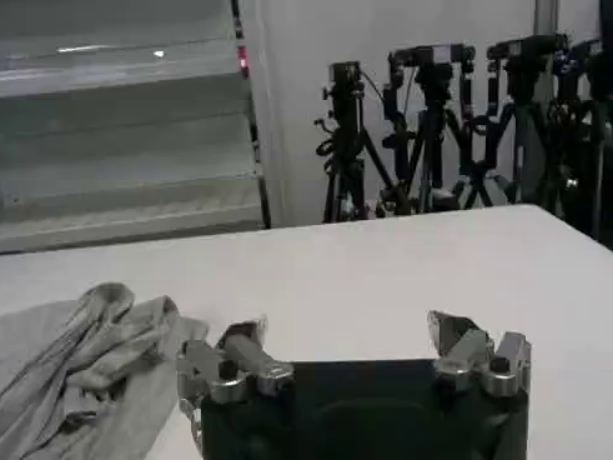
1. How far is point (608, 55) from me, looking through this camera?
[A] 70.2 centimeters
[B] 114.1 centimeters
[B] 114.1 centimeters
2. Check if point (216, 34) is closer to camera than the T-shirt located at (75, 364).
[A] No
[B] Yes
[A] No
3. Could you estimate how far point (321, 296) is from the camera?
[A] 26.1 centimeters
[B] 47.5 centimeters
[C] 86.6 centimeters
[B] 47.5 centimeters
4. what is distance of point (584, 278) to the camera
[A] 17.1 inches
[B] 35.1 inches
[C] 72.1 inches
[A] 17.1 inches
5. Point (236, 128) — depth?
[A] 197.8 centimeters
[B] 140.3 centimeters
[B] 140.3 centimeters
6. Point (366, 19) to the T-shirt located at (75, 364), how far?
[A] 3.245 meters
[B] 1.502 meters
[B] 1.502 meters
